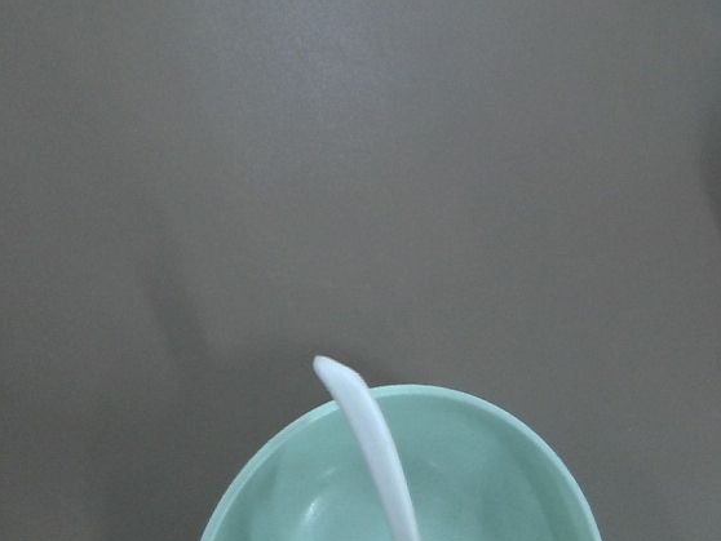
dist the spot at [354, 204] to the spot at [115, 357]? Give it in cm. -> Somewhere around 11.5 cm.
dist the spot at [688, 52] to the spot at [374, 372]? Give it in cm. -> Somewhere around 24.4 cm.
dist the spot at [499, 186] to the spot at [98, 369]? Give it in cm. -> Somewhere around 18.8 cm.
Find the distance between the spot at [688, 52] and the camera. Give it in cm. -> Estimated at 31.9 cm.
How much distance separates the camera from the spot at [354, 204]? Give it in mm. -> About 264 mm.
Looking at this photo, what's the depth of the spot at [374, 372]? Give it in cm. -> Approximately 25.1 cm.
